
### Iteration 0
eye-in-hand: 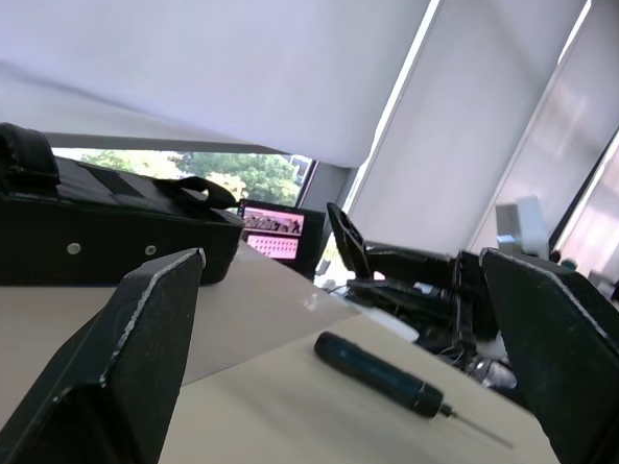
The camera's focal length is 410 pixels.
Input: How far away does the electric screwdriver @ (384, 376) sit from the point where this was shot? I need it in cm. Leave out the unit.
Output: 48.9
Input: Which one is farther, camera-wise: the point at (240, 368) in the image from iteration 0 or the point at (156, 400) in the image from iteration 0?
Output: point at (240, 368) in the image from iteration 0

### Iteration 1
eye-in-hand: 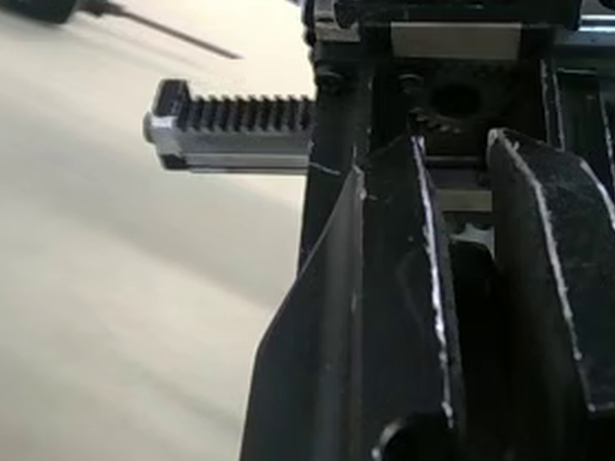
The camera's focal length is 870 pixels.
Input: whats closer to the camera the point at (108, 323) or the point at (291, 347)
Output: point at (291, 347)
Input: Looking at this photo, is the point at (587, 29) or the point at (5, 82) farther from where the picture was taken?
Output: point at (5, 82)
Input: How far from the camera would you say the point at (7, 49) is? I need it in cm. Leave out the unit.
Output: 41.8
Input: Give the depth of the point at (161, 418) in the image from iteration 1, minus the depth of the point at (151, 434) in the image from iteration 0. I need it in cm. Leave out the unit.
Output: 23.2
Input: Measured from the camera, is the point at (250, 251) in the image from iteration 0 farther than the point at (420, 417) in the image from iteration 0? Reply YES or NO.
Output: YES
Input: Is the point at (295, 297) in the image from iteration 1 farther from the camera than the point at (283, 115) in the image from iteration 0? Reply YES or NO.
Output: NO
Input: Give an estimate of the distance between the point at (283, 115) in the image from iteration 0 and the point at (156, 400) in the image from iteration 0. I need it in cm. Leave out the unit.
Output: 114.0
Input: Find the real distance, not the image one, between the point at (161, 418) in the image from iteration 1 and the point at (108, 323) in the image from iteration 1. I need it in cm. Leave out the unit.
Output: 4.0
